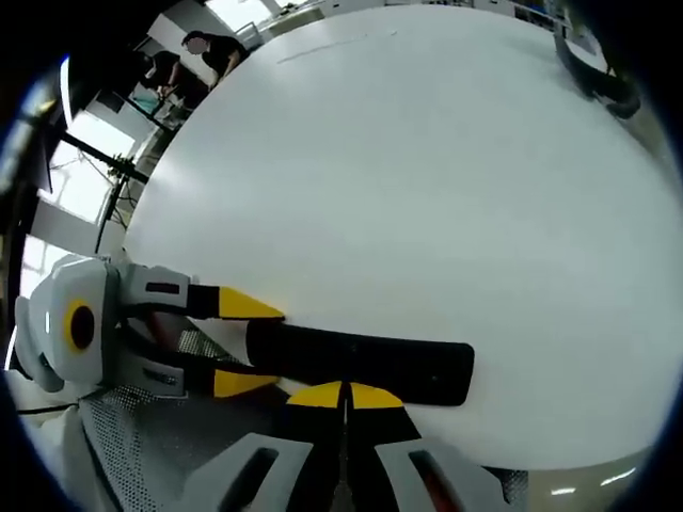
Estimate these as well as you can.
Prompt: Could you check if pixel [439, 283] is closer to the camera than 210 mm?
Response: yes

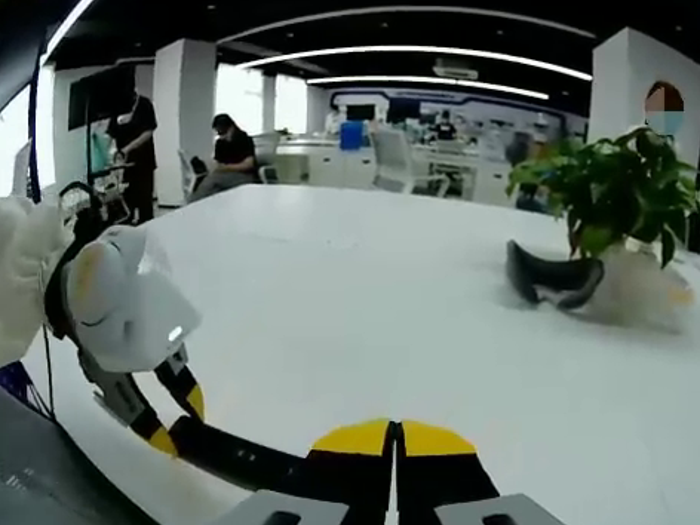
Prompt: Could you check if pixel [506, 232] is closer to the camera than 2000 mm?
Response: yes

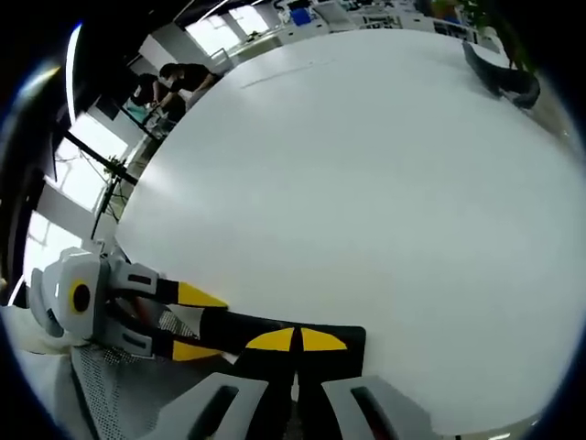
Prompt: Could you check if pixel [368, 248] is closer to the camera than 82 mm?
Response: no

